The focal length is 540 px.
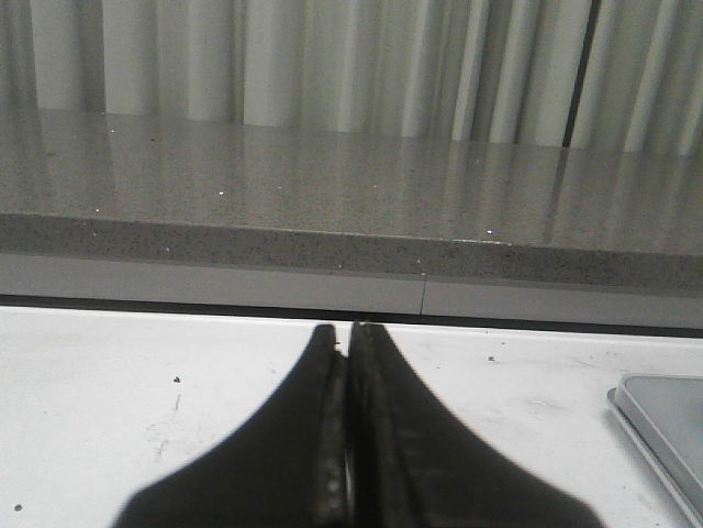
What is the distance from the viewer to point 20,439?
1.192 feet

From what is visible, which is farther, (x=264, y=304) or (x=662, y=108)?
(x=662, y=108)

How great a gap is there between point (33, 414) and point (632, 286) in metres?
0.541

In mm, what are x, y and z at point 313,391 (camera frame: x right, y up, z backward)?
(-6, -25, -90)

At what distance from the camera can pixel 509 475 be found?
6.6 cm

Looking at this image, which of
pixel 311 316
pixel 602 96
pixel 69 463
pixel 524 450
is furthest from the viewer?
pixel 602 96

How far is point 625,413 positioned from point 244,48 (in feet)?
3.061

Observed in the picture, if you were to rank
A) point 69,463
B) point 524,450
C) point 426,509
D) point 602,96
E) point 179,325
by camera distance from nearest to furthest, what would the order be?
1. point 426,509
2. point 69,463
3. point 524,450
4. point 179,325
5. point 602,96

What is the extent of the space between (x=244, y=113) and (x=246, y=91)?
1.80 inches

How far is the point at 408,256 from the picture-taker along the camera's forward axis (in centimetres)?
52.9

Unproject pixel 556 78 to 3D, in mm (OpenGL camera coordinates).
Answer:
(413, 325, -1099)

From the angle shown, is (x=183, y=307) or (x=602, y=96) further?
(x=602, y=96)

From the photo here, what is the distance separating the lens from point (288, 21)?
103.8cm

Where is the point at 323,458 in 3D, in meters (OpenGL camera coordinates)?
(-0.004, -0.028, -0.070)

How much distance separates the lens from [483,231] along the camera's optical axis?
21.93 inches

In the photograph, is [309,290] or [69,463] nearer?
[69,463]

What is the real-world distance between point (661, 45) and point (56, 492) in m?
1.209

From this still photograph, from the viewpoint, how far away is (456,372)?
0.479 metres

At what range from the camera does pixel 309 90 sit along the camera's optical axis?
111.4 centimetres

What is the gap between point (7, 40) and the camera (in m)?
1.031

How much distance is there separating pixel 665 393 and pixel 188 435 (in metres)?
0.350

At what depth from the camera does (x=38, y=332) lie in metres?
0.489

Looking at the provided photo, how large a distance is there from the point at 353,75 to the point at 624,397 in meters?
0.825
